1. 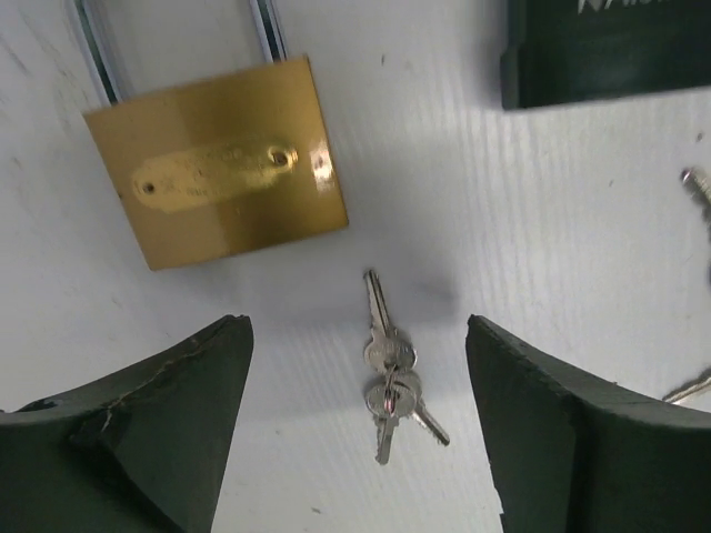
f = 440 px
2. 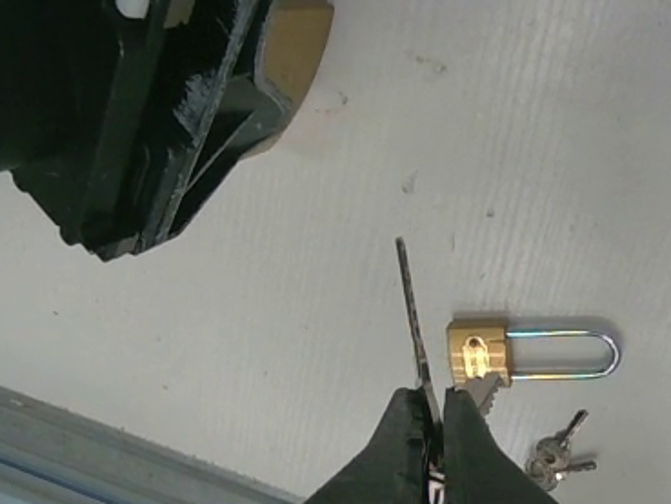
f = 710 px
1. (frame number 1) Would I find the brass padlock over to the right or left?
left
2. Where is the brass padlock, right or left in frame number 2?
right
